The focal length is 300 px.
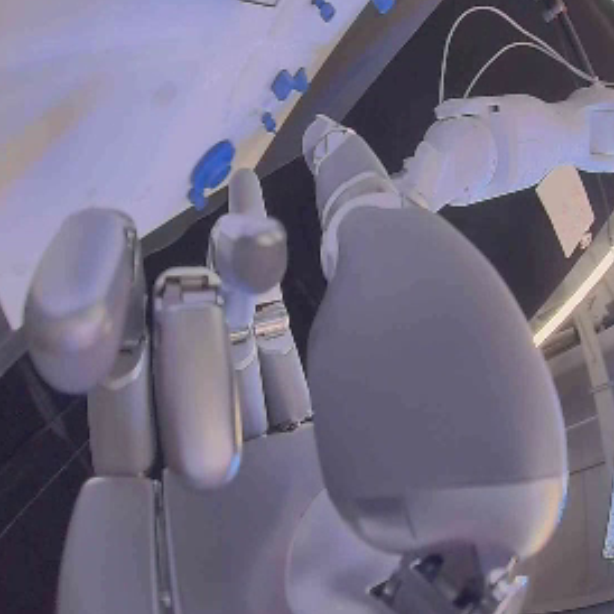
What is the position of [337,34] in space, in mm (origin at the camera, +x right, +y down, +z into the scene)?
(34, -253, 290)

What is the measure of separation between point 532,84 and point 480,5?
0.205m

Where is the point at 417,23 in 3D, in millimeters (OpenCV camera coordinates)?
(246, -493, 511)

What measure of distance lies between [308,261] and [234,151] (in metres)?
0.788

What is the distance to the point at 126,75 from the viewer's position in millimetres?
133

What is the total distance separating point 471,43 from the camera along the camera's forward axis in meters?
0.516

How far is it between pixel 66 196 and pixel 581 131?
0.611m

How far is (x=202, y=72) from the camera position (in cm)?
18.5

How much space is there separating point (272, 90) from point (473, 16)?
587mm

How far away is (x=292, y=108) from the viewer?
15.31 inches

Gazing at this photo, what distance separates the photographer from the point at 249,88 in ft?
0.826

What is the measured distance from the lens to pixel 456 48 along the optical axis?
0.533m

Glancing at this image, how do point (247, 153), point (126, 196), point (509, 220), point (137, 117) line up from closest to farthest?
1. point (137, 117)
2. point (126, 196)
3. point (247, 153)
4. point (509, 220)

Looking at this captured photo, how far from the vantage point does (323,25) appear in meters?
0.247

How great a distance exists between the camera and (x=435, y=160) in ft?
1.038

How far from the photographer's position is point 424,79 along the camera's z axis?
1.992 feet

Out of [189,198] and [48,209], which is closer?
[48,209]

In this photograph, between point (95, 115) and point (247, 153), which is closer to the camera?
point (95, 115)

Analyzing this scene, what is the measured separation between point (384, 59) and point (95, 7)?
635 millimetres

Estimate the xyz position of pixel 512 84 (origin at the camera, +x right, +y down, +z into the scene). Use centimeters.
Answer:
(49.9, -41.4, 53.6)

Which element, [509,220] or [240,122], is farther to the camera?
[509,220]

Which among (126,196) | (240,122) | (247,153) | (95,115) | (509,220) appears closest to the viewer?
(95,115)

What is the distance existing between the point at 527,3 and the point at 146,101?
2.626 feet
